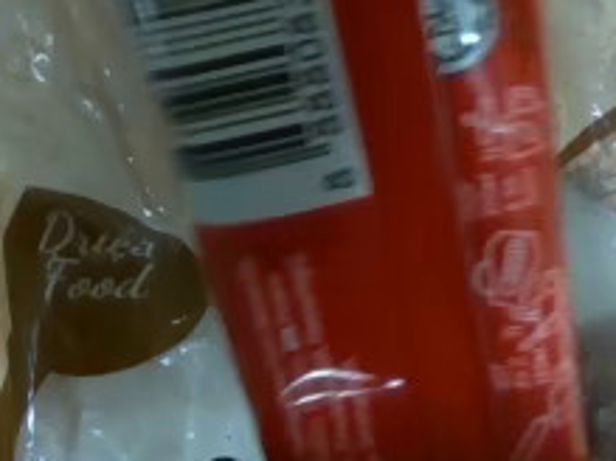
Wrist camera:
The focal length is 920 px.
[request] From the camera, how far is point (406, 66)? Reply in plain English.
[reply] Roughly 6.4 cm.
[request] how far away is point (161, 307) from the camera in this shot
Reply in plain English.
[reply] It's roughly 9.6 cm from the lens.
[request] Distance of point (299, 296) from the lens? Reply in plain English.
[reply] Maybe 7.1 cm.
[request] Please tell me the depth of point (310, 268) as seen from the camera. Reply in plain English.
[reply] 7.0 cm, roughly.
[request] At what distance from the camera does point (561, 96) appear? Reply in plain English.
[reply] The camera is 7.7 cm from point (561, 96).
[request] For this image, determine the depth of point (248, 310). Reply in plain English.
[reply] Maybe 7.2 cm.
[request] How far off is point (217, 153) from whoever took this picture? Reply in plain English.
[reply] It's about 6.8 cm away.
